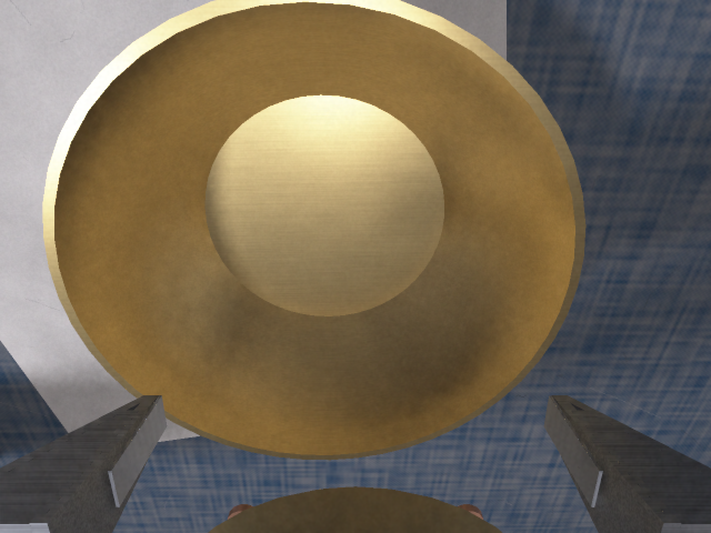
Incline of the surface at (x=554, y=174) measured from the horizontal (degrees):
81
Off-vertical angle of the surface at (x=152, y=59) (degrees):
11
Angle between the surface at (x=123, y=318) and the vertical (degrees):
19
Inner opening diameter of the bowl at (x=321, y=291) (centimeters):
17.2
